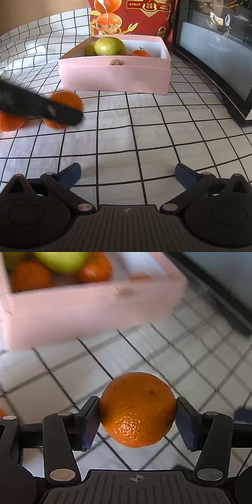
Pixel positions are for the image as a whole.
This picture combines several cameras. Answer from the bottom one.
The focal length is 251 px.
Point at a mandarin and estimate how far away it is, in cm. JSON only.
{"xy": [138, 409], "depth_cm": 11.5}
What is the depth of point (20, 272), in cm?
23.4
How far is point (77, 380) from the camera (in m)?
0.219
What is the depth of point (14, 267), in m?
0.255
